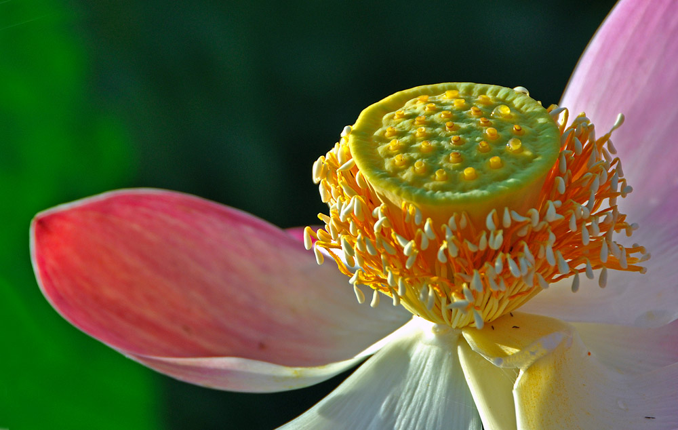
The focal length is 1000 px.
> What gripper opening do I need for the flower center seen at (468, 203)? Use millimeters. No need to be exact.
51 mm.
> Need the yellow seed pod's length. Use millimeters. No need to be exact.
34 mm.
